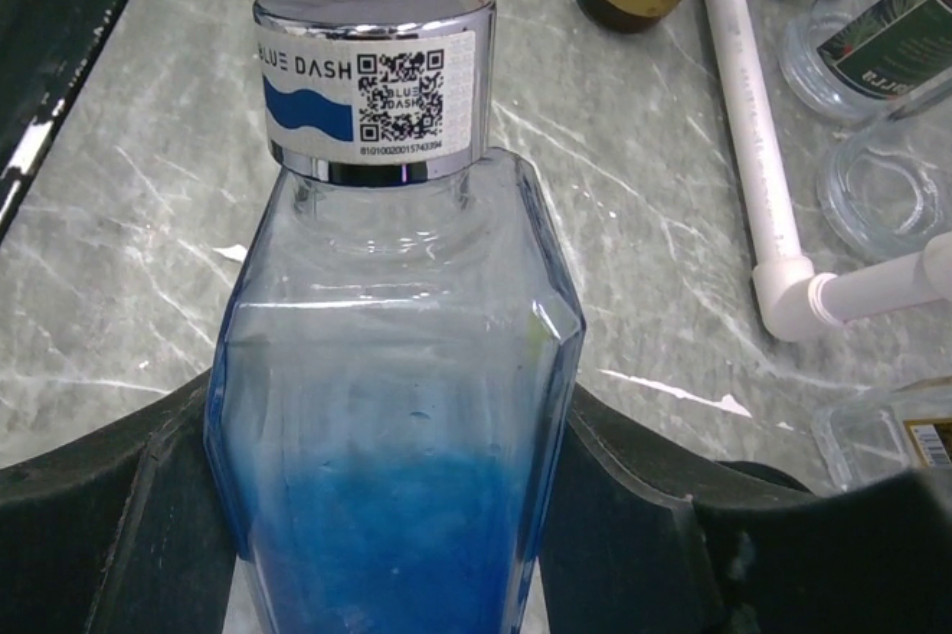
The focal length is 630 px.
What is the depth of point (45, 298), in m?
0.315
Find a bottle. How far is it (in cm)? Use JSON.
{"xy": [405, 323], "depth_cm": 8.7}
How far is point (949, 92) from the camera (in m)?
0.371
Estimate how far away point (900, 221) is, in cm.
42.7
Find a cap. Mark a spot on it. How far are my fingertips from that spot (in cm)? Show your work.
Where the fingertips would meet: pixel (390, 369), depth ≈ 14.9 cm
Cap: pixel (375, 42), depth ≈ 7.9 cm
Ahead = object depth - fingertip depth = 7.9 - 14.9 = -7.0 cm
Right of the fingertips ≈ 0.1 cm
Down from the fingertips ≈ -5.0 cm
Total distance = √(ahead² + right² + down²) = √((-7.0)² + 0.1² + (-5.0)²) = 8.6 cm
